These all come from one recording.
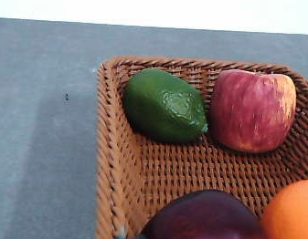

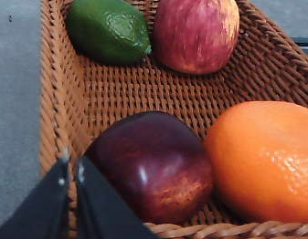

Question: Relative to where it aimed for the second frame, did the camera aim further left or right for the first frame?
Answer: Left.

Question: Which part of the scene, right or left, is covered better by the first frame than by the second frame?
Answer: Left.

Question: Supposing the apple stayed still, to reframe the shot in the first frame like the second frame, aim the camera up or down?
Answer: Down.

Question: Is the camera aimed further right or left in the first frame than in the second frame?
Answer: Left.

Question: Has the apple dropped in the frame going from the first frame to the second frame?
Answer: No.

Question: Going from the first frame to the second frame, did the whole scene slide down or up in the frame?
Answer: Up.

